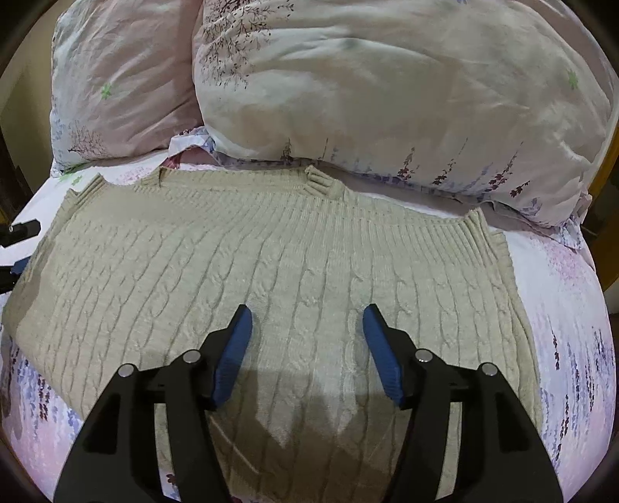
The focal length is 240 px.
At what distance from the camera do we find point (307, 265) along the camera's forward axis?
0.140m

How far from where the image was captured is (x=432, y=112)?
14.0 centimetres

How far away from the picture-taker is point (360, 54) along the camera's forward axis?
121 mm

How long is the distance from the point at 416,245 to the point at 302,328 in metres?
0.104

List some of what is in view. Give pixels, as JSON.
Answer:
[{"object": "beige cable-knit sweater", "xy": [270, 240]}]

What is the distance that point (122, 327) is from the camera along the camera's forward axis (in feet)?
0.310

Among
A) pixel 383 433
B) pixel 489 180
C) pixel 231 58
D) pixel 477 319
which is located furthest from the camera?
pixel 489 180

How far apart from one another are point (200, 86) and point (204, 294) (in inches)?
8.31

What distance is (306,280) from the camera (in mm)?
132

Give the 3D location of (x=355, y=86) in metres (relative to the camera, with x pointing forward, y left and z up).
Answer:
(0.142, -0.035, 0.123)

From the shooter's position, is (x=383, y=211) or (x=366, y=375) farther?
(x=383, y=211)

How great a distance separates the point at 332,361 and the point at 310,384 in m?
0.015

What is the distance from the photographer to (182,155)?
244 millimetres

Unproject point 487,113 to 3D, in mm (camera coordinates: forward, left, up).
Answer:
(122, -141, 110)

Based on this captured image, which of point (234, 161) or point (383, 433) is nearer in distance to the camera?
point (383, 433)

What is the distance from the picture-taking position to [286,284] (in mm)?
129

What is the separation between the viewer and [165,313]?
0.349ft
